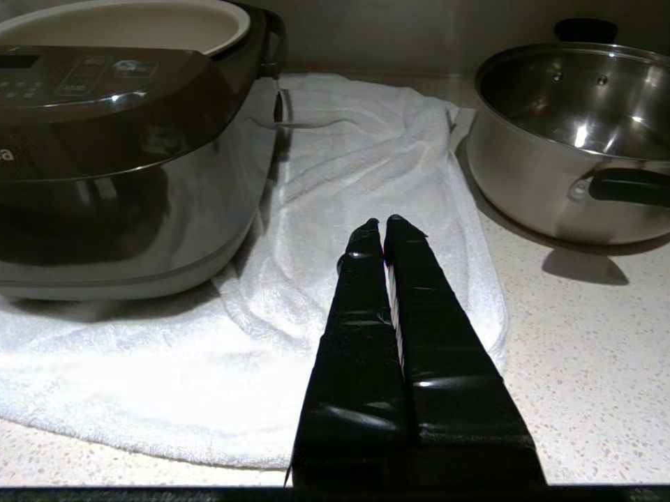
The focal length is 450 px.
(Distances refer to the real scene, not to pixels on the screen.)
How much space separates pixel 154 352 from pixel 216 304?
6.0 centimetres

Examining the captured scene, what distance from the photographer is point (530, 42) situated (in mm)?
606

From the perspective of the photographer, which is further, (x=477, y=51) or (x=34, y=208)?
(x=477, y=51)

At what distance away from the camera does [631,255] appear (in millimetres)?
436

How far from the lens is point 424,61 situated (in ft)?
2.136

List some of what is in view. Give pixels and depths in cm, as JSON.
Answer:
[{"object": "pale pot", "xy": [112, 24], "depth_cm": 49.3}, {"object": "white towel", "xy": [364, 153], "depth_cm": 53.3}, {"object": "dark brown rice cooker", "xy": [63, 160], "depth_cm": 26.5}, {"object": "shiny steel pan", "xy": [608, 133], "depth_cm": 51.7}]

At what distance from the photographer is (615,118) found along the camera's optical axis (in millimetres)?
518

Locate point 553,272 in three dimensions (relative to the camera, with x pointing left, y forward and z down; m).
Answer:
(-0.209, 0.421, 0.021)

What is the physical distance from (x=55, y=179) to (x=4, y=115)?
0.041 m

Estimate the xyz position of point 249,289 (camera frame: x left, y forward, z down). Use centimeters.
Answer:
(7.3, 38.8, 3.3)

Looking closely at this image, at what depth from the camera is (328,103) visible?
0.600 m

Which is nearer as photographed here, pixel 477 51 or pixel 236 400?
pixel 236 400

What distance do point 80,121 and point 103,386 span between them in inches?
7.77

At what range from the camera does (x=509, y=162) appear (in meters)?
0.421

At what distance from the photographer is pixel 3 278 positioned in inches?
13.11

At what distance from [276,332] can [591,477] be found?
0.820ft

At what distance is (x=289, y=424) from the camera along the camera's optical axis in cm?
31.9

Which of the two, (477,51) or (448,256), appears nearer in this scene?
(448,256)
